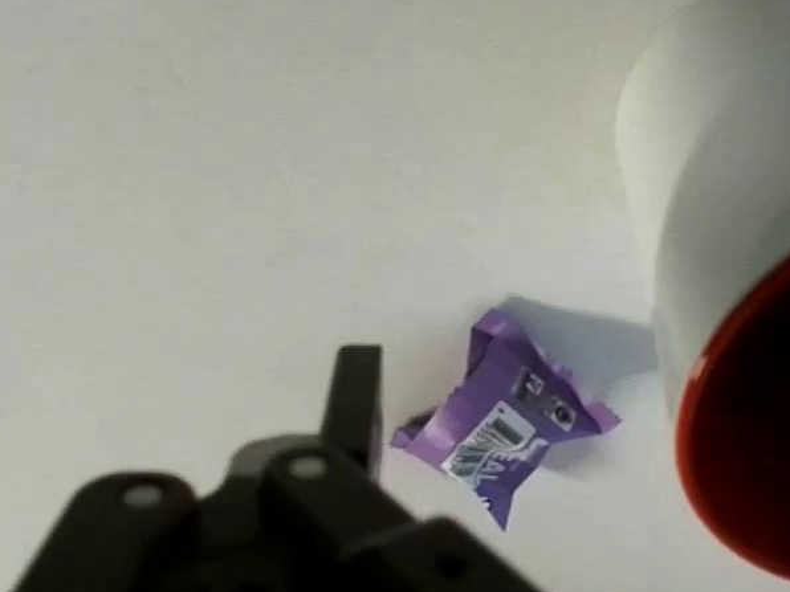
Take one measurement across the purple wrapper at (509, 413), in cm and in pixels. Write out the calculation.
Real span ~ 4.4 cm
Edge pixels: (453, 474), (556, 363)
Span in pixels = sqrt((556 - 453)**2 + (474 - 363)**2) = 151 px
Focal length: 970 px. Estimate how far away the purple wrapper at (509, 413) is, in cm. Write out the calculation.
Depth = focal length * real span / span in pixels = 970 * 4.4 / 151 = 28.3 cm
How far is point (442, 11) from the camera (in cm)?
22.7
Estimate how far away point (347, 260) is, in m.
0.267
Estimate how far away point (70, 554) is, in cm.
10.2
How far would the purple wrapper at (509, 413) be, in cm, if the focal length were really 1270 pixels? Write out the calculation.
Depth = focal length * real span / span in pixels = 1270 * 4.4 / 151 = 37.0 cm
